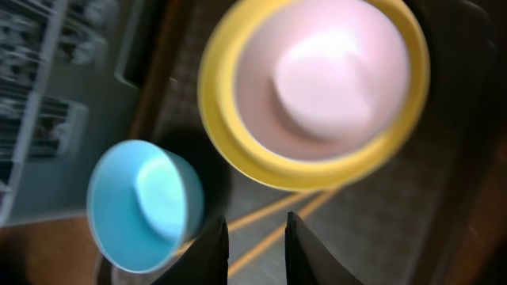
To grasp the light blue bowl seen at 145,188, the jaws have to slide left.
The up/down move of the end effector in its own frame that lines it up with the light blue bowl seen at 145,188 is 3.9 inches down.
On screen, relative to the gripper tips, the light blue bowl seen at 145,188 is higher.
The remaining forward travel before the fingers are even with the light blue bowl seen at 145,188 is 6.7 inches.
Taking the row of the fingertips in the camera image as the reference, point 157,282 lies below it.
